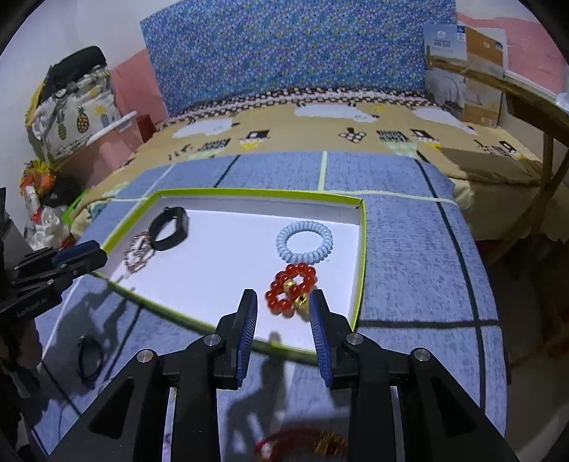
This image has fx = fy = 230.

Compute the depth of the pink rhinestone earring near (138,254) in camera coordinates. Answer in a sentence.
The camera is separated from the pink rhinestone earring near (138,254) by 22.0cm.
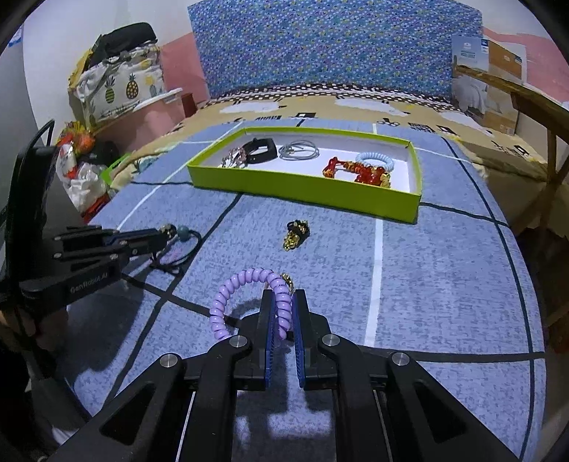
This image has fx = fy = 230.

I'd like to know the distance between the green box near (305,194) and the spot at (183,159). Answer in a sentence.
The distance from the green box near (305,194) to the spot at (183,159) is 28.0cm.
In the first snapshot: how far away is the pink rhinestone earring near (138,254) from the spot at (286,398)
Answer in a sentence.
The pink rhinestone earring near (138,254) lies at a distance from the spot at (286,398) of about 21.5cm.
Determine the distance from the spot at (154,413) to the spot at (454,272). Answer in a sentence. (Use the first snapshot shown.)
The real-world distance between the spot at (154,413) and the spot at (454,272) is approximately 23.6cm.
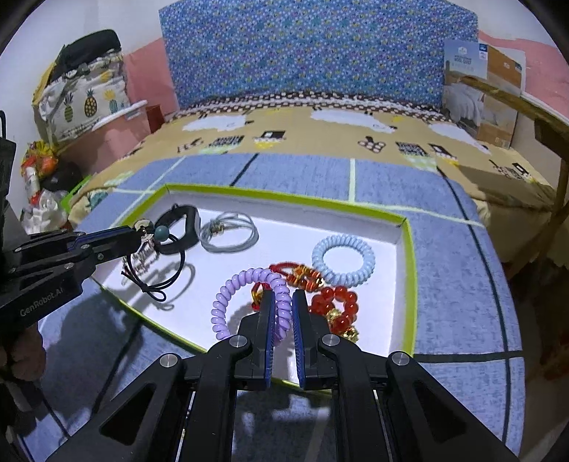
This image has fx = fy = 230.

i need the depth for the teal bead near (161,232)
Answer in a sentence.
Looking through the camera, the teal bead near (161,232) is about 16.8cm away.
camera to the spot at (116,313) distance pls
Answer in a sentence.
The spot at (116,313) lies at roughly 15.4cm from the camera.
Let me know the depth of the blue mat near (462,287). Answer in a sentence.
From where the picture was taken, the blue mat near (462,287) is about 15.0cm away.
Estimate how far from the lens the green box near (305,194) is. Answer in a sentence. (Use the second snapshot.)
The distance between the camera and the green box near (305,194) comes out to 22.6cm.
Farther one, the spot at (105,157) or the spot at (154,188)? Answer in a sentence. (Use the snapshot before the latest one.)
Of the spot at (105,157) and the spot at (154,188), the one with the larger depth is the spot at (105,157).
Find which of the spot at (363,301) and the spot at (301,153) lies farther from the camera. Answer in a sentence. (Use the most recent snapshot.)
Between the spot at (363,301) and the spot at (301,153), the object deeper in the scene is the spot at (301,153).
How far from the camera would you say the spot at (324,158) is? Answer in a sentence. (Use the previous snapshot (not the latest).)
Seen from the camera, the spot at (324,158) lies at a depth of 30.4cm.
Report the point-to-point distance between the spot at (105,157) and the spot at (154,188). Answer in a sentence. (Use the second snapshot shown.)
Between the spot at (105,157) and the spot at (154,188), the distance is 95.3cm.
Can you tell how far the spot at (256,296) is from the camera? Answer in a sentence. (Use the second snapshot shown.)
From where the picture was taken, the spot at (256,296) is about 15.8cm away.
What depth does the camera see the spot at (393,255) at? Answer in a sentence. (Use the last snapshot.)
Along the camera's viewing axis, the spot at (393,255) is 18.7cm out.
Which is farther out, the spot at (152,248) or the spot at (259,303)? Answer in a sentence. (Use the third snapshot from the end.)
In terms of distance to the camera, between the spot at (152,248) and the spot at (259,303) the larger belongs to the spot at (152,248).
